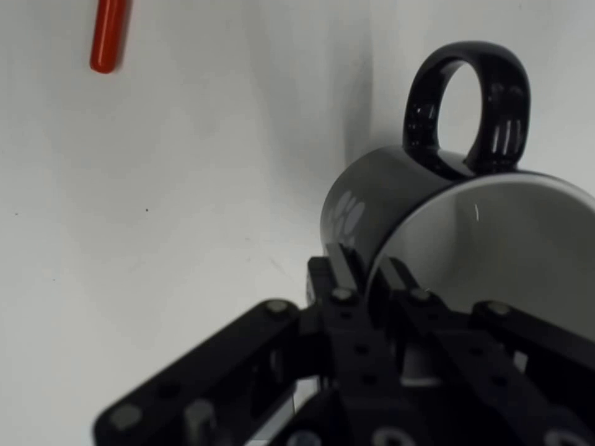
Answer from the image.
Q: Tell me how far into the scene the mug near <390, 180> sits, measured from the camera. (in m) Leave out the unit.
A: 0.176
Q: Which of the surface at <290, 276> or the surface at <483, 194> is the shorter distance from the camera?
A: surface at <483, 194>
Q: Checking: how far is the surface at <90, 348> from my camera right now in m? Leave out the unit.
A: 0.363
Q: For this image, determine the depth of the surface at <44, 67>. (in m) Leave out the unit.
A: 0.285
Q: Estimate the depth separation of the surface at <10, 280> relative to the surface at <30, 52>. (in m) Leave out the unit.
A: 0.060
Q: Can you tell how far the surface at <96, 148> is from the camera in m? Leave out the unit.
A: 0.304
Q: how far away is the mug near <390, 180> from the surface at <44, 67>
(in m) Leave out the unit.
A: 0.241
